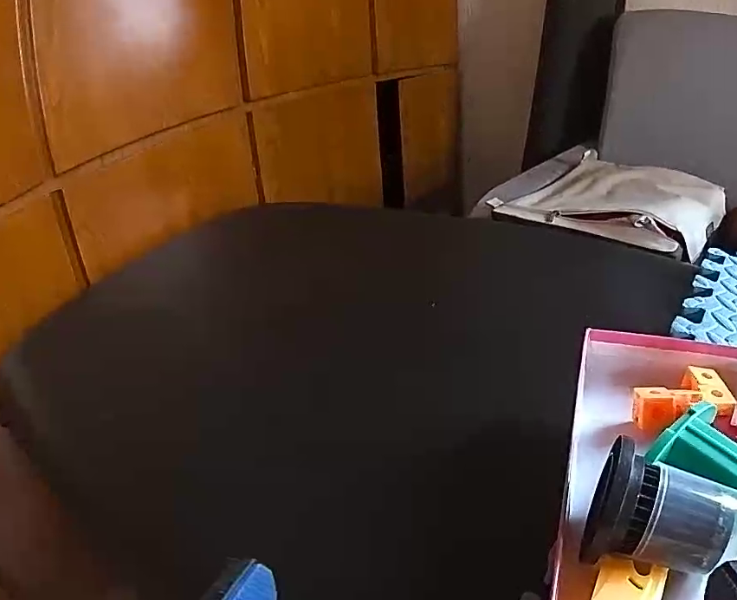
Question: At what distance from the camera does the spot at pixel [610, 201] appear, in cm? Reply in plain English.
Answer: The spot at pixel [610, 201] lies at roughly 68.3 cm from the camera.

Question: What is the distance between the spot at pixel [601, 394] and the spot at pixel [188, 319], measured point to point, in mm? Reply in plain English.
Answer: From the spot at pixel [601, 394] to the spot at pixel [188, 319] it is 404 mm.

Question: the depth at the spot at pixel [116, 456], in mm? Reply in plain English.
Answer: The estimated depth of the spot at pixel [116, 456] from the camera is 351 mm.

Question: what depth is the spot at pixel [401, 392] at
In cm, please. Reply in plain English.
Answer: The distance from the camera to the spot at pixel [401, 392] is 35.4 cm.

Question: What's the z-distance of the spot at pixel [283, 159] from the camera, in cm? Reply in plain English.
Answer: The camera is separated from the spot at pixel [283, 159] by 103.1 cm.

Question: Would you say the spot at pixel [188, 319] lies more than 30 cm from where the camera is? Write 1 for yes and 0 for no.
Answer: 1

